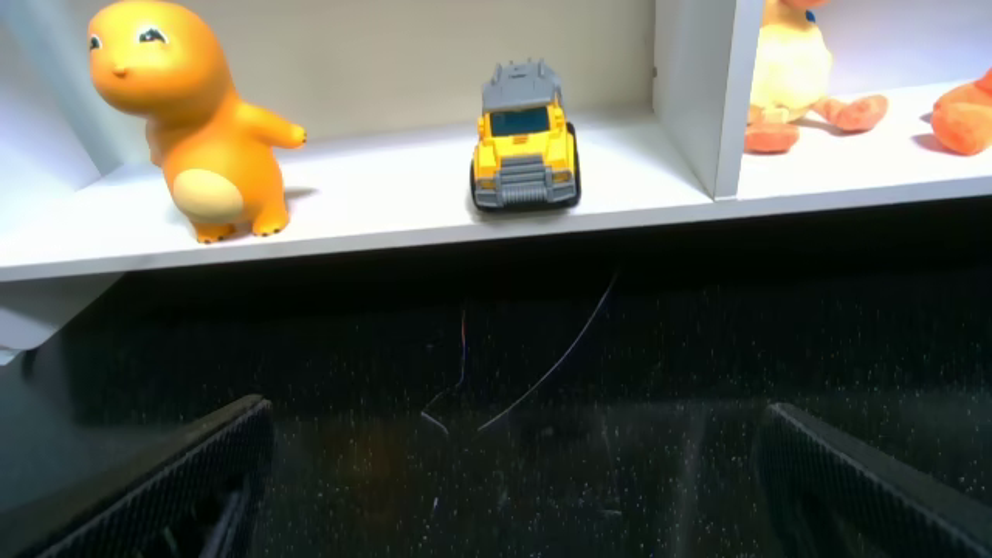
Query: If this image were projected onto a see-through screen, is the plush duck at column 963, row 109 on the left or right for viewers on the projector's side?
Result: Right.
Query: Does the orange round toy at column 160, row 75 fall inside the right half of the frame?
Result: No.
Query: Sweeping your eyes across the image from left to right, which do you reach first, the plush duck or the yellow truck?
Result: The yellow truck.
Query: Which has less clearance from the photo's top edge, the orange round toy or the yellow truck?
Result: The orange round toy.
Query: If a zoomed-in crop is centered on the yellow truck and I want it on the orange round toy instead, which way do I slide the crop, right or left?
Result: Left.
